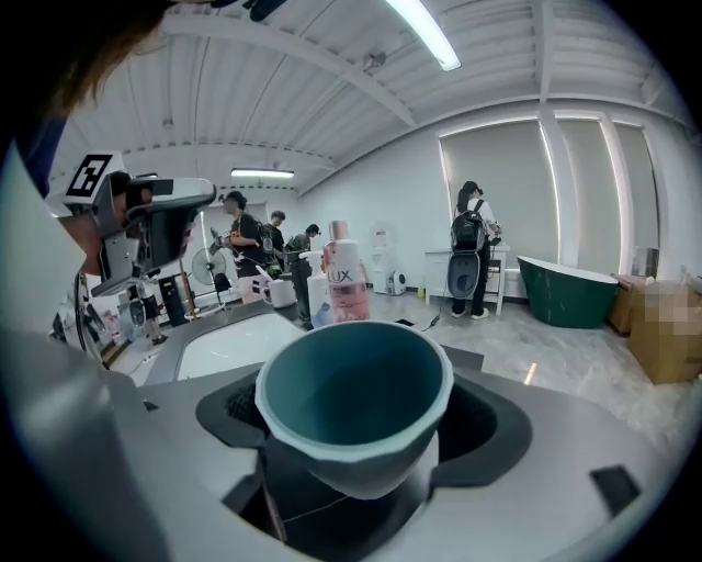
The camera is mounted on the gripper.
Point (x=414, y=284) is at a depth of 3.20 meters.
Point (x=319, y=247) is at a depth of 5.11 meters.
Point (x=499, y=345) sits 1.22 meters from the camera.
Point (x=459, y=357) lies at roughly 0.24 meters from the camera.
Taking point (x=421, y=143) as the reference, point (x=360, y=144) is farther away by 0.56 meters.
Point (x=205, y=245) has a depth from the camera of 3.53 meters.
